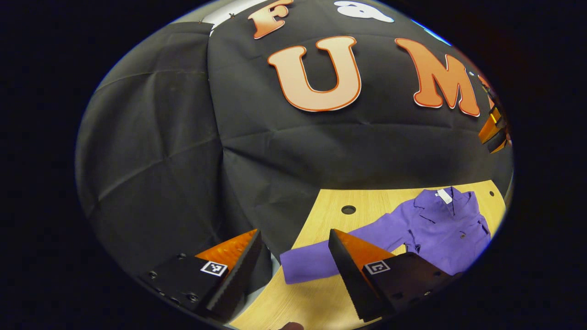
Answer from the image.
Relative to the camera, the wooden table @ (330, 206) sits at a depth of 0.543 m.
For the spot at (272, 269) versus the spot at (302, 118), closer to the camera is the spot at (302, 118).
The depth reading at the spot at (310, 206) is 0.712 m.
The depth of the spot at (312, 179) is 0.660 m.
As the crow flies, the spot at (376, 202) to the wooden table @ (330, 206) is 0.190 m.
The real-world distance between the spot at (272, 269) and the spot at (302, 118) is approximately 1.077 m.
